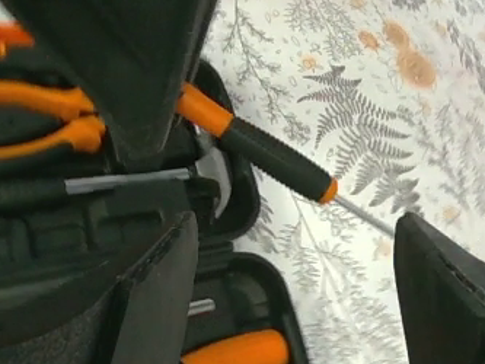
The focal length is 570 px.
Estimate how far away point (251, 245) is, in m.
0.393
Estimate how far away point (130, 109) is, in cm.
18.7
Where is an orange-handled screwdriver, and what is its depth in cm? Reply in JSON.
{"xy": [248, 358], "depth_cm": 32.4}
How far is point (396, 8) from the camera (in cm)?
58.9
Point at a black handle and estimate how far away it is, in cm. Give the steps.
Position in the image: (267, 152)
Opposite edges: (227, 128), (334, 194)
Apparent span = sqrt((334 - 227)**2 + (194 - 128)**2) = 126 px
Actual span ~ 4.4 cm
Distance from the camera = focal length * actual span / apparent span = 570 * 4.4 / 126 = 19.9 cm
